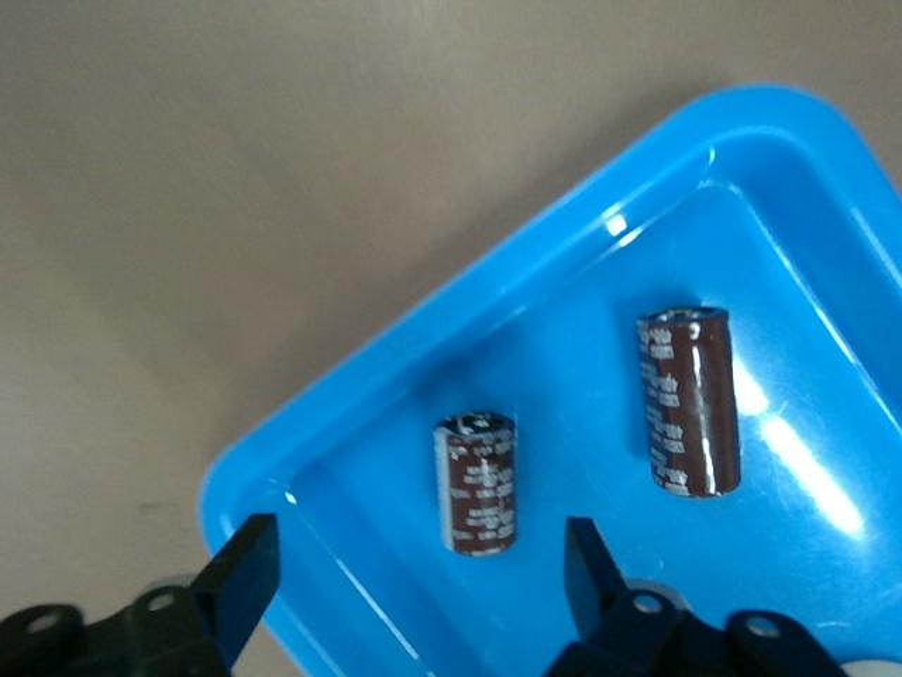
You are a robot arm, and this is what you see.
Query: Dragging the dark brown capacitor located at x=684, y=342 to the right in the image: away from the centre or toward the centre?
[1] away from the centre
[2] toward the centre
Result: 1
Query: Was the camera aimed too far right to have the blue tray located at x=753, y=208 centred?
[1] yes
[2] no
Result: 2
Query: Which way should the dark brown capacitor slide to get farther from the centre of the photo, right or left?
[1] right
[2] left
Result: 1
